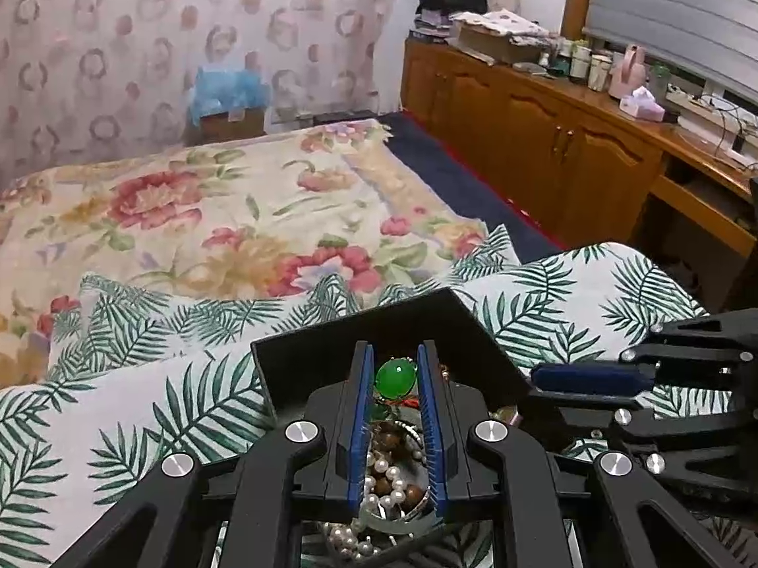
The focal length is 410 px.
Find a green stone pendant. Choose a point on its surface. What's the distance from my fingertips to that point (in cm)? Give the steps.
Where the fingertips would meet: at (395, 358), depth ~ 13.1 cm
Green stone pendant: at (395, 378), depth ~ 12.6 cm
Ahead = object depth - fingertip depth = 12.6 - 13.1 = -0.5 cm
Right of the fingertips ~ 0.0 cm
Down from the fingertips ~ 0.5 cm
Straight-line distance = sqrt(ahead**2 + right**2 + down**2) = sqrt((-0.5)**2 + 0.0**2 + 0.5**2) = 0.7 cm
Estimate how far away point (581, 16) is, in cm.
154.9
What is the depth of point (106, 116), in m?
1.449
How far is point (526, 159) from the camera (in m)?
1.556
